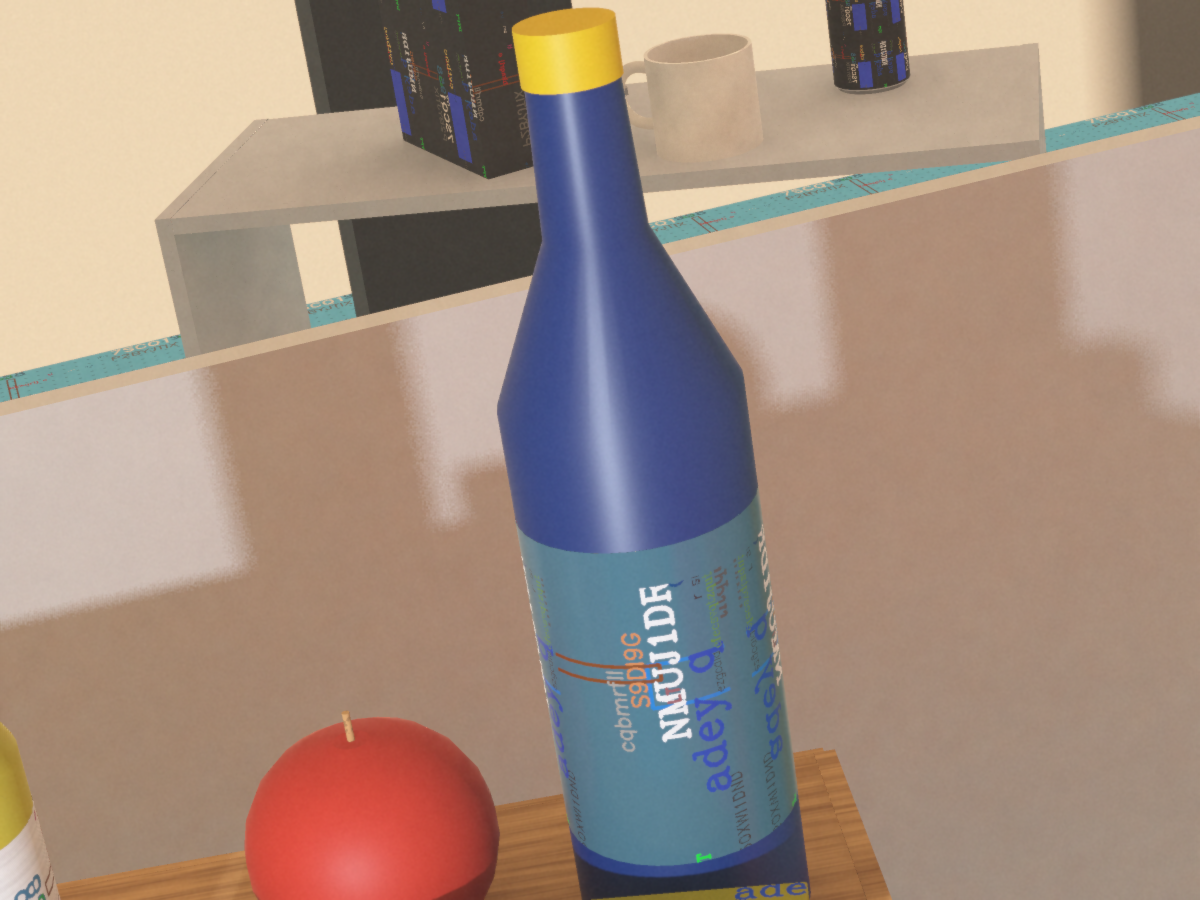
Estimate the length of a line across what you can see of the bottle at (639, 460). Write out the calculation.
Real size ≈ 7.4 cm
Endpoints: (508, 478), (752, 445)
Size in the image = √((752 - 508)² + (478 - 445)²) = 246 px
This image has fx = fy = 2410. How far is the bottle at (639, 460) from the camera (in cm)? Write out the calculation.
Depth = focal length × real size / size in the image = 2410 × 7.4 / 246 = 72.5 cm
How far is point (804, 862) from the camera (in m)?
0.79
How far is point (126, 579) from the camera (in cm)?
125.3
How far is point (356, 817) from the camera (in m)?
0.76
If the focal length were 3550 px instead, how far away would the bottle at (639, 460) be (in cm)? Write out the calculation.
Depth = focal length × real size / size in the image = 3550 × 7.4 / 246 = 106.8 cm
